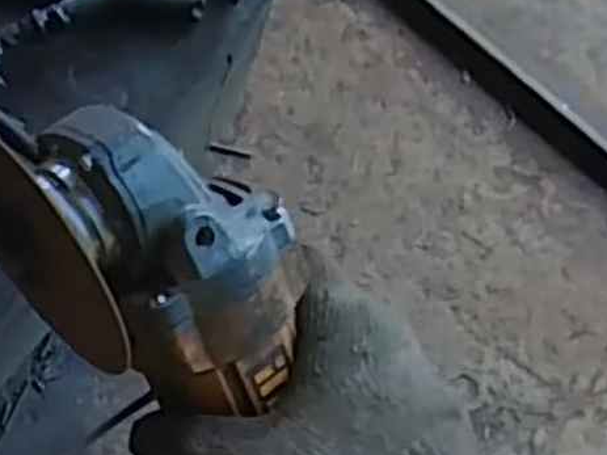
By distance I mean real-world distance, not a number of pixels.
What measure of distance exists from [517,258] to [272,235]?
984 millimetres

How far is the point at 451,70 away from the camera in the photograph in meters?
1.29

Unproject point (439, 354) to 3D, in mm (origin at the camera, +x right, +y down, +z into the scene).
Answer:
(168, 166, 1261)

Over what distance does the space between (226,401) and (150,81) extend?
42.1 cm

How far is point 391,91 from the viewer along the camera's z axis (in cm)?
127.9

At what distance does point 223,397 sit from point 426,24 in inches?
40.29

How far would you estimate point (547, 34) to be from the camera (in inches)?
52.14

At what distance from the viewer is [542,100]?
4.236ft

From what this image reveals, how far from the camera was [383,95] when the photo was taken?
128.0cm

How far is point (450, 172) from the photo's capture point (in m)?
1.28

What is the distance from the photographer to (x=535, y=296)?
1.27 m

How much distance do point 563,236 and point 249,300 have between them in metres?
1.02

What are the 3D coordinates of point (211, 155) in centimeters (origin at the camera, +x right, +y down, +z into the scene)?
(-12.2, -9.1, 123.0)

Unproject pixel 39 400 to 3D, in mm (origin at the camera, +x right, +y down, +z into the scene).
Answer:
(-331, 217, 1144)

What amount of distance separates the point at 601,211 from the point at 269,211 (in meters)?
1.03

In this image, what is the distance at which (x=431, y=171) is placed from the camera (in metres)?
1.27

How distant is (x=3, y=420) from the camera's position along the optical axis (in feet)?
3.73
